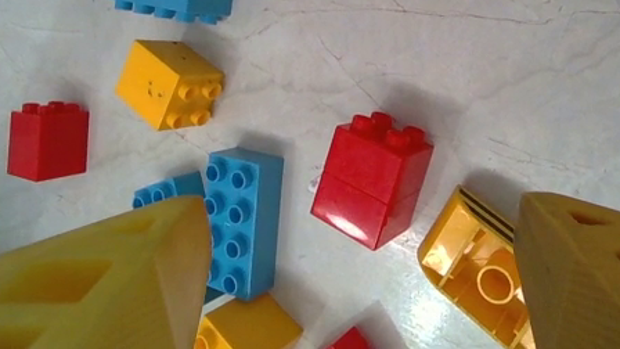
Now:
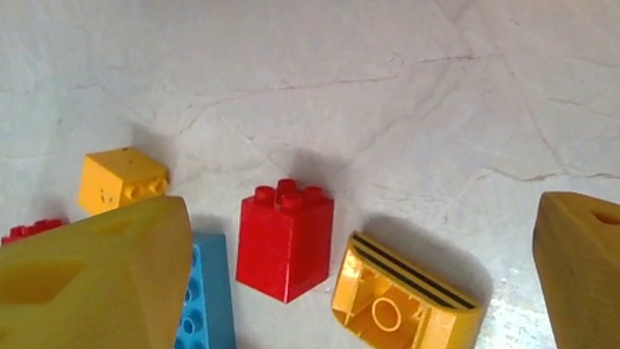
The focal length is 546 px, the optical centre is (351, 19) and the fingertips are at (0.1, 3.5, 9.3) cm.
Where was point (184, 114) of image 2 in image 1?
[256, 17]
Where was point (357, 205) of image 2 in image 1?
[463, 157]
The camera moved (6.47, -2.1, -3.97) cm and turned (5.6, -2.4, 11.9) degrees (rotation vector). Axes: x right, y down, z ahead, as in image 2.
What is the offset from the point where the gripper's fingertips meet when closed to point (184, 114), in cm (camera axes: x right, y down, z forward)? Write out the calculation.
Match in image 1: (256, 17)
Lens distortion: small
Without the rotation = (256, 17) rotated by (-5.6, 2.4, -11.9) degrees = (286, 87)
Parallax in x = 286 - 184 = 102 px
Pixels from centre = 286 - 351 = -65 px
Depth = (focal length * move right - pixels from centre * move ahead) / parallax = (546 * 6.47 - (-65) * (-3.97)) / 102 = (3532.62 - 258.05) / 102 = 3274.57 / 102 = 32.1 cm
Right of the camera = (x - centre x) * depth / focal length = (184 - 351) * 32.1 / 546 = -9.8 cm
Down from the camera = (y - centre y) * depth / focal length = (114 - 19) * 32.1 / 546 = 5.6 cm
Offset = (right, down, depth) - fingertips = (-9.8, 5.6, 32.1) - (0.1, 3.5, 9.3) = (-9.9, 2.1, 22.8) cm
Between the fingers? no
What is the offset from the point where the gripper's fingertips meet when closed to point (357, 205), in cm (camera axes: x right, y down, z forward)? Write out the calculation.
Match in image 1: (463, 157)
Lens distortion: small
Without the rotation = (463, 157) rotated by (-5.6, 2.4, -11.9) degrees = (523, 187)
Parallax in x = 523 - 357 = 166 px
Pixels from centre = 523 - 351 = 172 px
Depth = (focal length * move right - pixels from centre * move ahead) / parallax = (546 * 6.47 - 172 * (-3.97)) / 166 = (3532.62 - (-682.84)) / 166 = 4215.46 / 166 = 25.4 cm
Right of the camera = (x - centre x) * depth / focal length = (357 - 351) * 25.4 / 546 = 0.3 cm
Down from the camera = (y - centre y) * depth / focal length = (205 - 19) * 25.4 / 546 = 8.7 cm
Offset = (right, down, depth) - fingertips = (0.3, 8.7, 25.4) - (0.1, 3.5, 9.3) = (0.2, 5.2, 16.1) cm
Between the fingers? no
